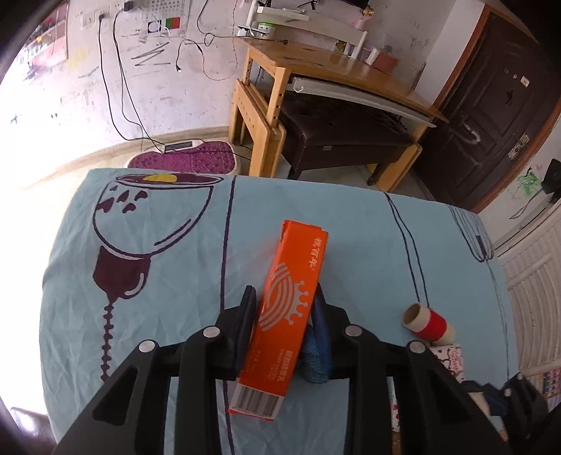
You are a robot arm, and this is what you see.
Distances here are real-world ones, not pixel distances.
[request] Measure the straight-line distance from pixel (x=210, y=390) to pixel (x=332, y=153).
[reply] Roughly 39.2 in.
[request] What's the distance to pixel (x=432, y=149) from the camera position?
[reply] Roughly 57.1 in.
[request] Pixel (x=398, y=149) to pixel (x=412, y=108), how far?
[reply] Roughly 12.1 in.
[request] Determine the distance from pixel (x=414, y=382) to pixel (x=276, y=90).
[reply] Roughly 32.3 in.
